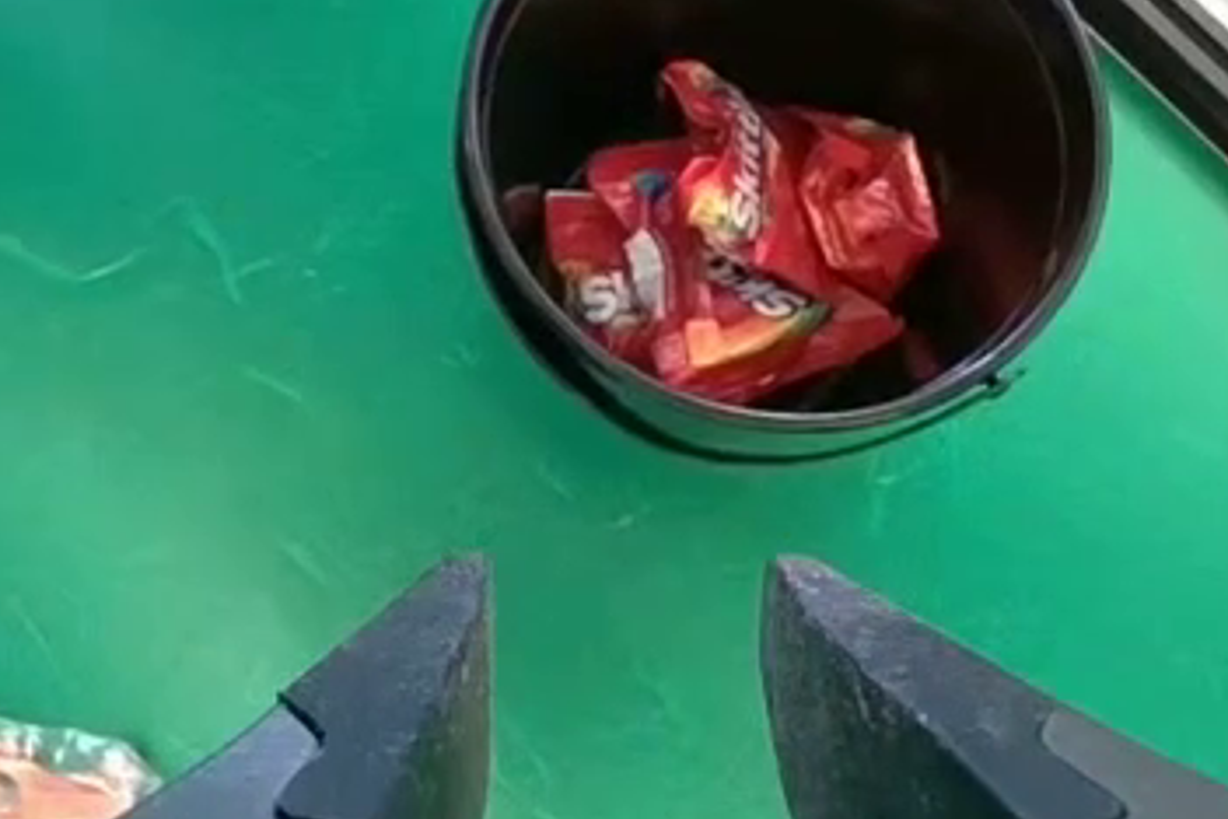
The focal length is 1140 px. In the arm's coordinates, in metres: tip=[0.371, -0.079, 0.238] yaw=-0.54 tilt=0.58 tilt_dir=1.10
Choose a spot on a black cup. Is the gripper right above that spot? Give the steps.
Black cup: at (904, 8)
Going straight down, the gripper lands at: (618, 658)
Offset right in the picture ≈ 0.077 m
Offset up in the picture ≈ 0.167 m
Picture right, in the arm's axes = (cos(yaw), sin(yaw)) = (cos(-0.54), sin(-0.54)) = (0.858, -0.514)
Picture up, in the arm's axes = (-sin(yaw), cos(yaw)) = (0.514, 0.858)
Move = offset right · picture right + offset up · picture up = 0.077 · (0.858, -0.514) + 0.167 · (0.514, 0.858) = (0.152, 0.104) m
Goal = tip + move = (0.371, -0.079) + (0.152, 0.104) = (0.523, 0.025) m
Distance to move = √(0.152² + 0.104²) = 0.184 m
Lined up (within 0.02 m)? 0.184 ≥ 0.02, so no
